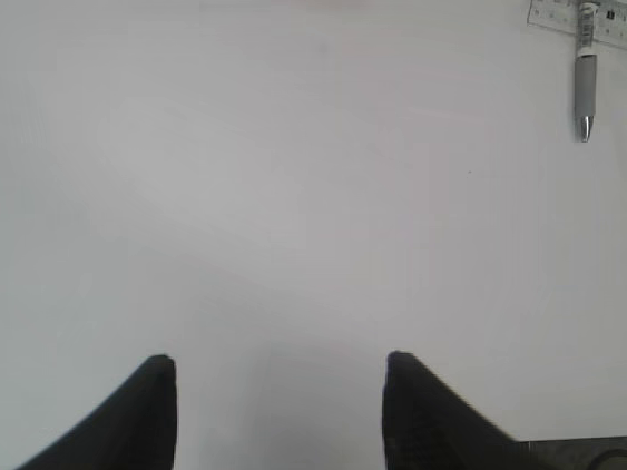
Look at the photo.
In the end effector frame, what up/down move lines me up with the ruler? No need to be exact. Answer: 8 cm up.
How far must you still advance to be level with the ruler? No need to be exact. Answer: Around 29 cm.
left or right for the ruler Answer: Right.
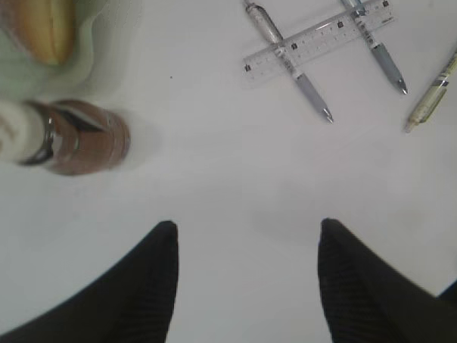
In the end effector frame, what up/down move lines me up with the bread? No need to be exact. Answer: 7 cm up.
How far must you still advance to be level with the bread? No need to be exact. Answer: Around 22 cm.
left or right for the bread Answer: Left.
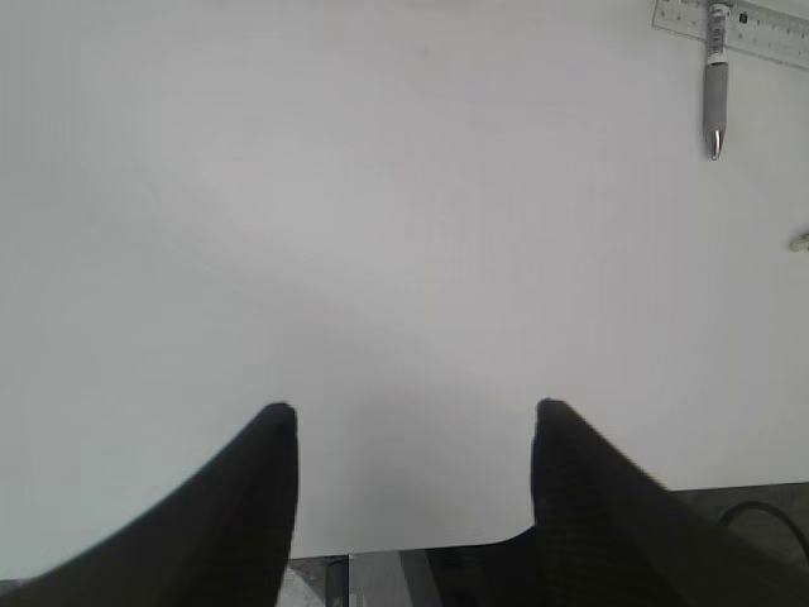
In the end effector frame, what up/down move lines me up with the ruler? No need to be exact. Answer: 8 cm up.
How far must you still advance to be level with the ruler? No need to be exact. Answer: Around 30 cm.
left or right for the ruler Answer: Right.
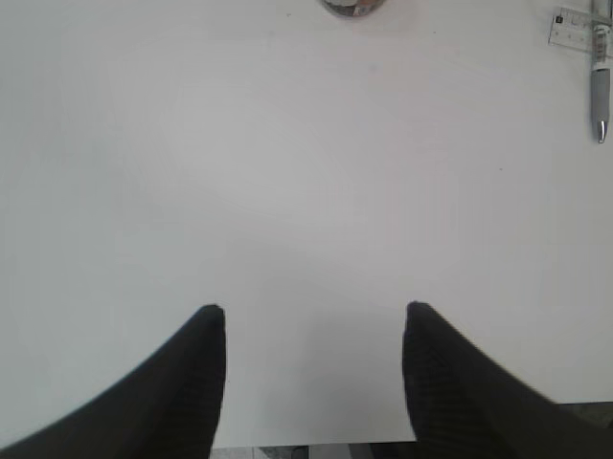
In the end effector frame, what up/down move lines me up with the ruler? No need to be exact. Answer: 8 cm up.
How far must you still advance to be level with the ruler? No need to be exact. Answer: Around 29 cm.
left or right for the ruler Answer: Right.
